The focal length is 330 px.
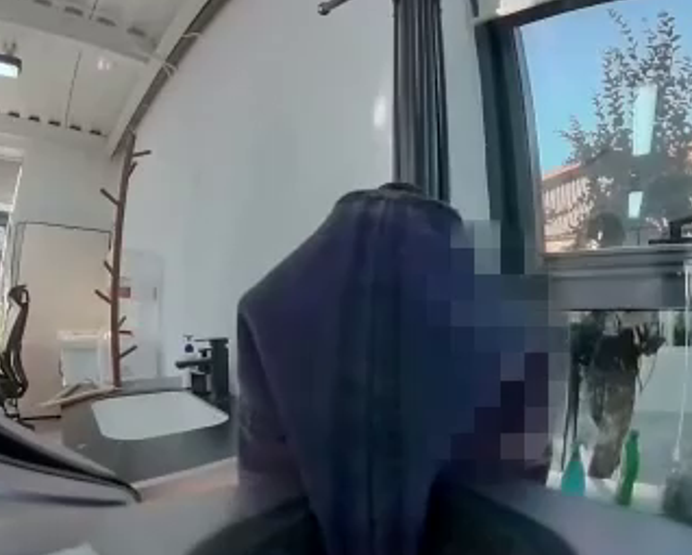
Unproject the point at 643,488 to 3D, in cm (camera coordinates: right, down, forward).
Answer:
(81.1, 58.7, 58.5)

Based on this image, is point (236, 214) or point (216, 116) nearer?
point (236, 214)

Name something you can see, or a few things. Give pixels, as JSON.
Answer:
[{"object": "cap", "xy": [366, 381]}]

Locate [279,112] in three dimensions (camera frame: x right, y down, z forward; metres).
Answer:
(-0.200, -0.480, 0.915)

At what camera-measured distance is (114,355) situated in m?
1.137

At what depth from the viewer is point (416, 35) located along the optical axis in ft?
0.900

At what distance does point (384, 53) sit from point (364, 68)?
5.7cm

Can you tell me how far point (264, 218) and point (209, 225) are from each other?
0.383 meters

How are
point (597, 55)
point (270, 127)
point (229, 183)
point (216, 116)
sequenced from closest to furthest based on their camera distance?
point (597, 55), point (270, 127), point (229, 183), point (216, 116)

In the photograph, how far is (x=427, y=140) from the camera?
0.837 ft

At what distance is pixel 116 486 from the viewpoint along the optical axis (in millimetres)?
89

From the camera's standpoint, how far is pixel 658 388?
530 millimetres

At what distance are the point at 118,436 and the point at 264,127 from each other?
2.929 ft

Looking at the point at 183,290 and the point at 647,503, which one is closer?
the point at 647,503

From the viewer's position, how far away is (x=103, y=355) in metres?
1.401

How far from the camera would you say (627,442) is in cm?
60.3

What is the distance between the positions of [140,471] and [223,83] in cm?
144.0

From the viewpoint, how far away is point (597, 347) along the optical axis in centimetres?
61.8
